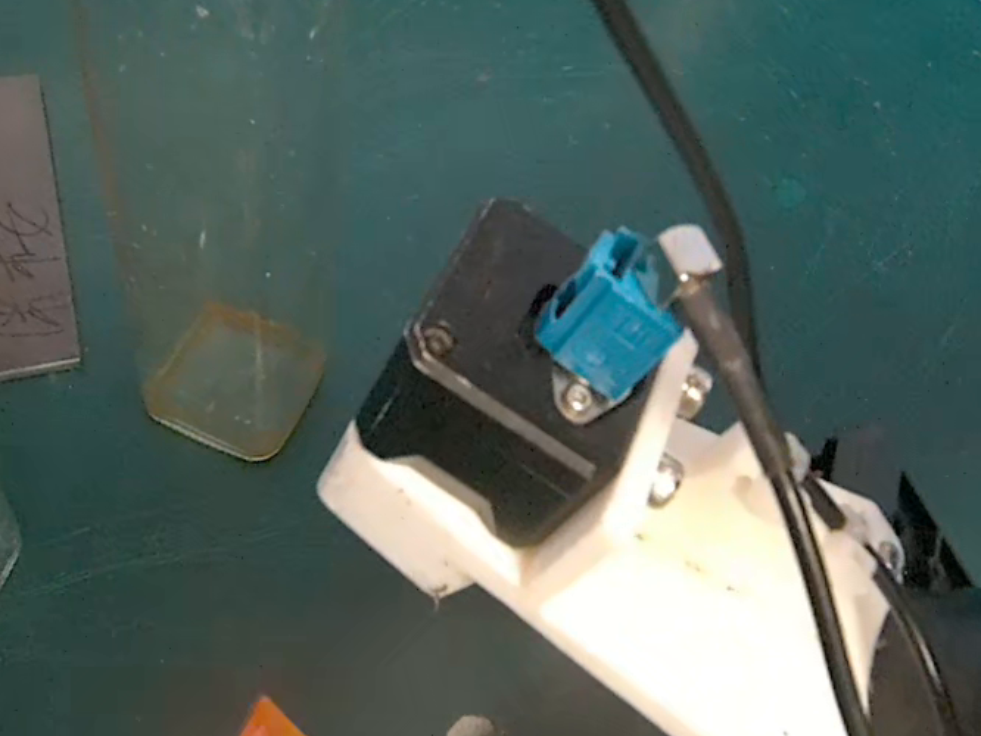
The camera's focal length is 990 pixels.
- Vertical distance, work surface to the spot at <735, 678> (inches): 7.7
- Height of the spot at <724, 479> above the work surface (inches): 8.2
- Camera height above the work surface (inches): 12.8
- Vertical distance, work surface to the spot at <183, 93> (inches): 6.0
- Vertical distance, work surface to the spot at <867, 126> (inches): 0.0
